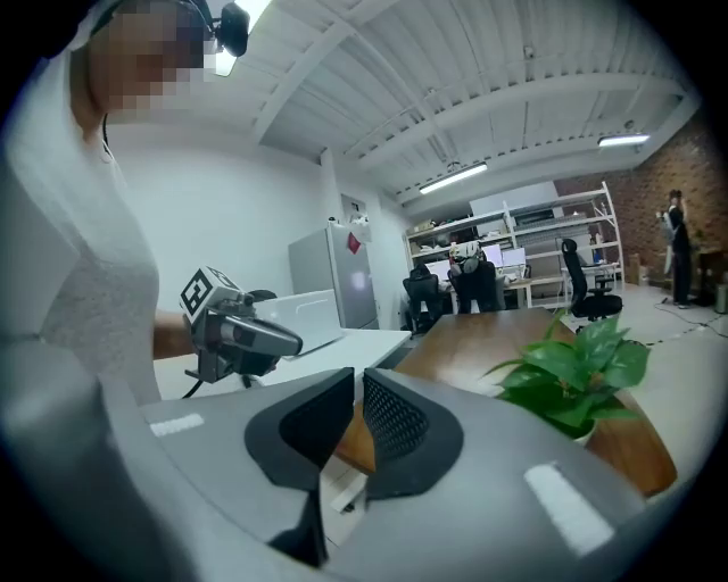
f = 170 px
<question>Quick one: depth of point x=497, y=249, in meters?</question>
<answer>I'd estimate 2.137 m.</answer>
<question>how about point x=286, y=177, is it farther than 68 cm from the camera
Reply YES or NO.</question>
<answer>YES</answer>
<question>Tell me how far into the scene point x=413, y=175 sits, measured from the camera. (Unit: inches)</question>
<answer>Estimated at 116.5 in.</answer>
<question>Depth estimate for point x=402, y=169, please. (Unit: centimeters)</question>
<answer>Close to 272.9 cm.</answer>
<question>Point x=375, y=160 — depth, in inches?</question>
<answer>I'd say 86.7 in.</answer>
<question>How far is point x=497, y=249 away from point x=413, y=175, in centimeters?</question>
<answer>About 207.2 cm apart.</answer>
